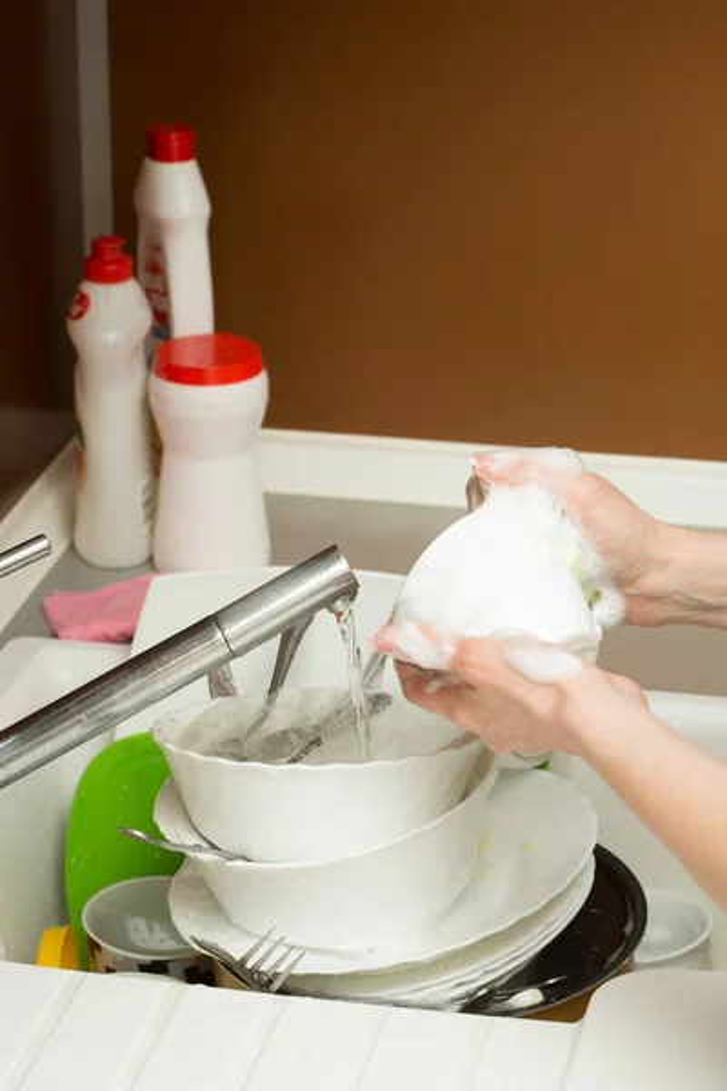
The metal cutlery at (x=179, y=846) has a depth from the camera of 139 cm.
Taking the white bowl at (x=348, y=880) as the reference, the spot at (x=260, y=204) is farther away by 71 cm.
The camera depth at the white plastic bottle at (x=111, y=411) is 195 cm.
From the red bottle cap at (x=208, y=359) to the metal cutlery at (x=179, y=846) it is 60 cm.
The image puts the red bottle cap at (x=208, y=359) at a depth of 190 cm.
As far as I can tell, the white ceramic dish at (x=489, y=902) is 147 cm from the camera.
